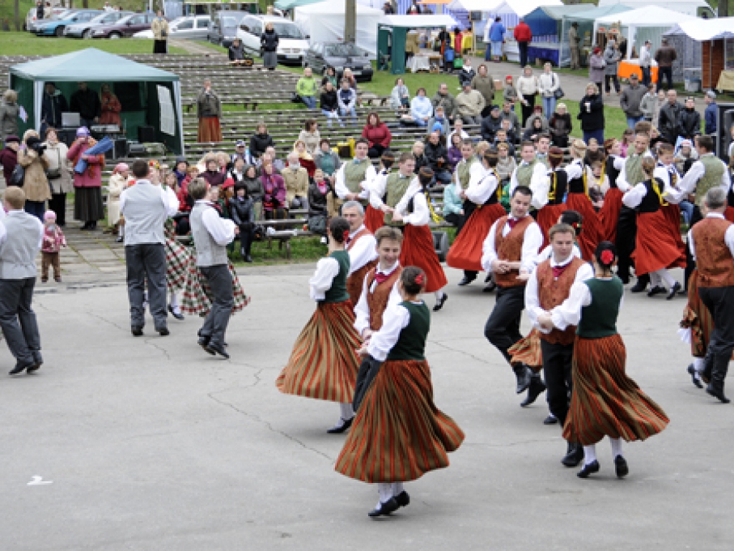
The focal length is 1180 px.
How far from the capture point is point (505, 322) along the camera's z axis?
9677 millimetres

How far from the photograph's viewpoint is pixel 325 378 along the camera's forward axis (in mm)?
8626

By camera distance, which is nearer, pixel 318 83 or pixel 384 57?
pixel 318 83

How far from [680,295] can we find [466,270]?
2.65 meters

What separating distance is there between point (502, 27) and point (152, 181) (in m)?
30.4

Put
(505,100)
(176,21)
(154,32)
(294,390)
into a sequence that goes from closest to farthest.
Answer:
(294,390) → (505,100) → (154,32) → (176,21)

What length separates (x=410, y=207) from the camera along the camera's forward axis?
1310 centimetres

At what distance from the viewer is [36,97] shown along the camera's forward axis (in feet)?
69.4

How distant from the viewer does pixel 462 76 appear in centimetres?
2957

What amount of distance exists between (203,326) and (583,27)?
31.2 meters

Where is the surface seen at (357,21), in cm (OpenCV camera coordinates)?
(-33, -850, 3963)

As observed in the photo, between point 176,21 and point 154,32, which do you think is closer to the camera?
point 154,32

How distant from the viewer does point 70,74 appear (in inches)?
840

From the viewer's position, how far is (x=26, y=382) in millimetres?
10499

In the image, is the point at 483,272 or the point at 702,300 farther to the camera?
the point at 483,272

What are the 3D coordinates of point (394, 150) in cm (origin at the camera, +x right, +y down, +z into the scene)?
(56, -256, 2423)

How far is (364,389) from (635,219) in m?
7.73

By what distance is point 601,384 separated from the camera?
297 inches

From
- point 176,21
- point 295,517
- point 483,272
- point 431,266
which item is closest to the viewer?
point 295,517

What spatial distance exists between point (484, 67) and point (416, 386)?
19564mm

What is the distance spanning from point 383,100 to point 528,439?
72.4ft

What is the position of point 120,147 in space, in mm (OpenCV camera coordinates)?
(-4591, -2378, 22074)

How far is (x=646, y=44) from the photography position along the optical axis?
33387 millimetres
